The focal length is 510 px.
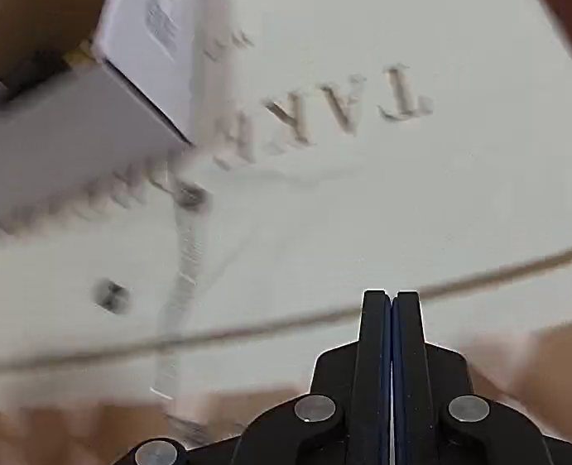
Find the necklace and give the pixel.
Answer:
(182,266)

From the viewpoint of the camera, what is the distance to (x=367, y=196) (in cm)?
19.5

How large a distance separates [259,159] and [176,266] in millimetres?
59

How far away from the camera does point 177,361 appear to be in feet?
0.669

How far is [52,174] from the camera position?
0.247 m

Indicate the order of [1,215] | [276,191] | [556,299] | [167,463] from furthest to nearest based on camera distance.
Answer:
[1,215]
[276,191]
[556,299]
[167,463]

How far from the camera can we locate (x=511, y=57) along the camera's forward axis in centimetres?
19.1

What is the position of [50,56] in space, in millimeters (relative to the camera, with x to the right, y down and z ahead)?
(-161, -108, 299)

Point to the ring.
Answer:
[112, 294]

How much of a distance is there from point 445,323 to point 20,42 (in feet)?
1.040

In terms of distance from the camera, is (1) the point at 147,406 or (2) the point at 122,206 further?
(2) the point at 122,206

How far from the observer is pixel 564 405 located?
0.141 metres

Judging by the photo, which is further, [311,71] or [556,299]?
[311,71]

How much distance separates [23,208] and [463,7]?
0.263 m

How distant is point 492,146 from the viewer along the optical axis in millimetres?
181

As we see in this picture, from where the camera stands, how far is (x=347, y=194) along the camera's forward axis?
19.9 cm

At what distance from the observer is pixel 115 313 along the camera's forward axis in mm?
226

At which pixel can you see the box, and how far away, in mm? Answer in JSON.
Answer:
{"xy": [61, 127], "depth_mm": 213}

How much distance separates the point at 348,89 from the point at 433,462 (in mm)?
177

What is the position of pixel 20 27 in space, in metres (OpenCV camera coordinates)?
(-0.186, -0.128, 0.291)
